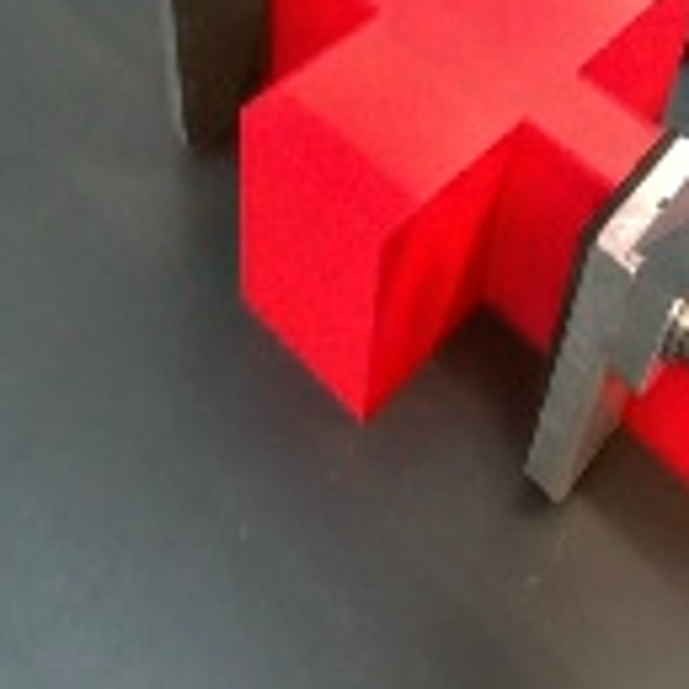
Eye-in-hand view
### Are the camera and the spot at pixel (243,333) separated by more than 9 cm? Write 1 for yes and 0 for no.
1

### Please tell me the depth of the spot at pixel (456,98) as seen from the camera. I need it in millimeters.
136 mm

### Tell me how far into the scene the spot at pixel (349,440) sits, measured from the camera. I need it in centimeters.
13.7 cm

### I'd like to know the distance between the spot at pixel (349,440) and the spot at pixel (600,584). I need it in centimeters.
4.3 cm

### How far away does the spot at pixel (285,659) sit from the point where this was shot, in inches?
4.6 in

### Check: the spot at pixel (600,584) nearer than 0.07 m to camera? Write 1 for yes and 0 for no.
0

